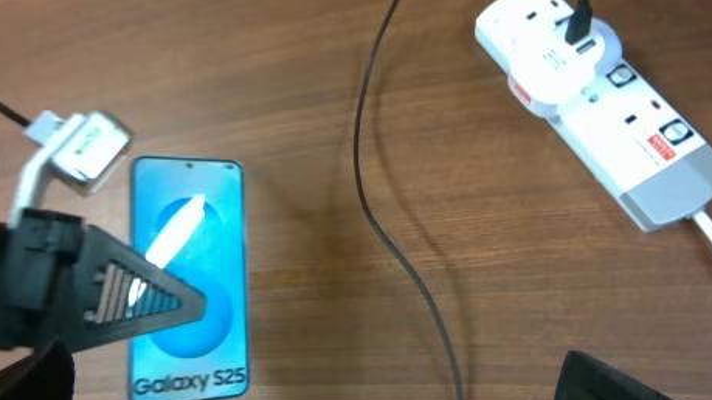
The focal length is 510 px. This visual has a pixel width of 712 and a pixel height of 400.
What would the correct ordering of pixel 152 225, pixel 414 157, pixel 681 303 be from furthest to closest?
pixel 414 157, pixel 681 303, pixel 152 225

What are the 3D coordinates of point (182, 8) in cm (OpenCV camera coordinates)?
(-18.4, -20.3, 51.4)

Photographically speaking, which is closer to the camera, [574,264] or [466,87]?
[574,264]

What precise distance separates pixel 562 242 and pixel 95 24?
1.713 ft

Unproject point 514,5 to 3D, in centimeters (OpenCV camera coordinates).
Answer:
(12.4, -15.4, 40.5)

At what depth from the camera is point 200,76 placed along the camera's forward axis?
486mm

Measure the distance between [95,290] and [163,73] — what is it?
312mm

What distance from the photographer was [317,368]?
39.0 centimetres

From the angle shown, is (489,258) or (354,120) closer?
(489,258)

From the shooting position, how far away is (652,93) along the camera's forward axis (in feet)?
1.227

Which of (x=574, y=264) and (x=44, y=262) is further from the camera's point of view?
(x=574, y=264)

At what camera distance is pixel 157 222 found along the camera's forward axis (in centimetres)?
28.6

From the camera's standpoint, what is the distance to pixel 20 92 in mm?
536

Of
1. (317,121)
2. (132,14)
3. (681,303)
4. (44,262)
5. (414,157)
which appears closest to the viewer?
(44,262)

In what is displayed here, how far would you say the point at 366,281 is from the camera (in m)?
0.400

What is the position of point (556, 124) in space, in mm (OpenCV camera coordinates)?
(150, -57, 391)

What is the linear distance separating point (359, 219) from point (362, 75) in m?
0.132

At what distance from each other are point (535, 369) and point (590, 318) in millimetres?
51

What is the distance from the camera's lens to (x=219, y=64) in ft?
1.591

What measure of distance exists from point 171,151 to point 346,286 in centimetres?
21.6

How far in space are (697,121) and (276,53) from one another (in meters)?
0.345

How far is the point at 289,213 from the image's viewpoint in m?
0.428

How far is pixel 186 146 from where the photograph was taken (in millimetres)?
468
